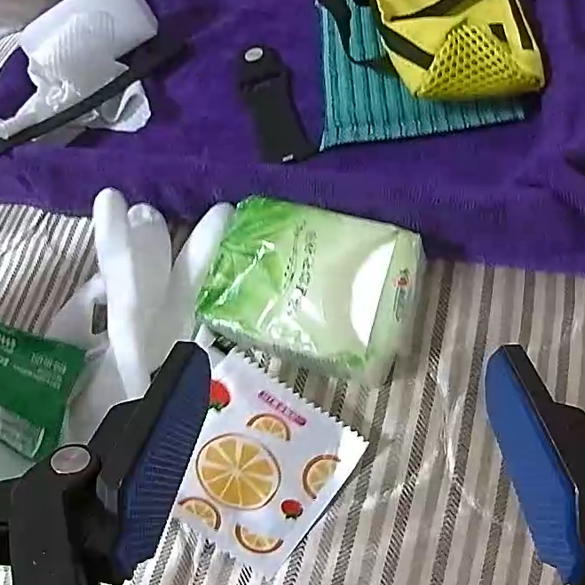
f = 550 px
Does the green tissue pack located at <304, 284> measure wider than 20 millimeters across? (yes/no) -> Yes
What depth would a depth sensor at the camera report for the purple towel located at <507, 196>? [mm] Leave out the unit. -> 181
